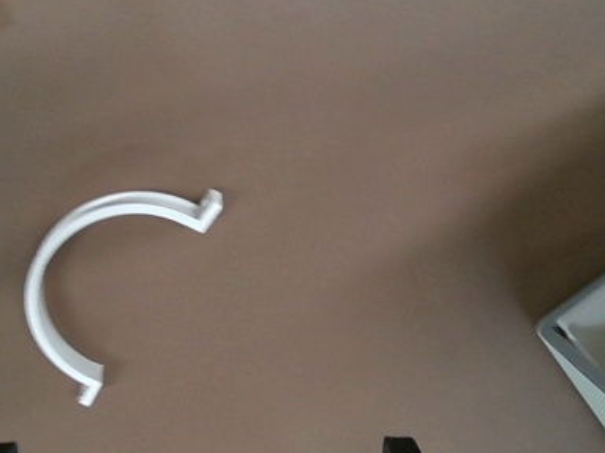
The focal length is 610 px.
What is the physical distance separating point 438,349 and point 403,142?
0.196 metres

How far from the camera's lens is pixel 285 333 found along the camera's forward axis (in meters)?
0.506

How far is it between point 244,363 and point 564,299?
0.946 ft

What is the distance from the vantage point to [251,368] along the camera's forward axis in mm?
512

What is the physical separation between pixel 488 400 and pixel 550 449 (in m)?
0.105

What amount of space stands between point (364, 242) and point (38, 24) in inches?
11.14

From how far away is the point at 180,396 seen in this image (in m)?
0.507

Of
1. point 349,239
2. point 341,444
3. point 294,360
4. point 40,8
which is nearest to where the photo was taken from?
point 40,8

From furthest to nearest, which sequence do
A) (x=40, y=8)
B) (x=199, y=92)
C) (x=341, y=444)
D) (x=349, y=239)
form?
(x=341, y=444) → (x=349, y=239) → (x=199, y=92) → (x=40, y=8)

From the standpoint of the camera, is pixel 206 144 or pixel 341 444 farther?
pixel 341 444

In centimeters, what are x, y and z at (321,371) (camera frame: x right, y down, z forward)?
(1.5, 12.5, 53.1)

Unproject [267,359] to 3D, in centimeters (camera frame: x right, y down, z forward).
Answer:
(-3.0, 11.1, 51.2)

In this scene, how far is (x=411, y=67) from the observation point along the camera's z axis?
1.453 feet

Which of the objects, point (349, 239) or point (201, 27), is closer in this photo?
point (201, 27)

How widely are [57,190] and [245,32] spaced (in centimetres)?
16.9

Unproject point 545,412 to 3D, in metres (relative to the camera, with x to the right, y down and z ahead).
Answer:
(0.232, 0.179, 0.613)

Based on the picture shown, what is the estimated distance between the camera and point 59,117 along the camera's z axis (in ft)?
1.299

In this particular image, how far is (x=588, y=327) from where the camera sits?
1.811 feet

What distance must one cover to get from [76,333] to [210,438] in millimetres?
156

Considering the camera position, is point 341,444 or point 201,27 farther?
point 341,444

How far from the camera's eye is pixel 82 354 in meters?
0.469

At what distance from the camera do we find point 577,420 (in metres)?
0.628

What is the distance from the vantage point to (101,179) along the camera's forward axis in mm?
419
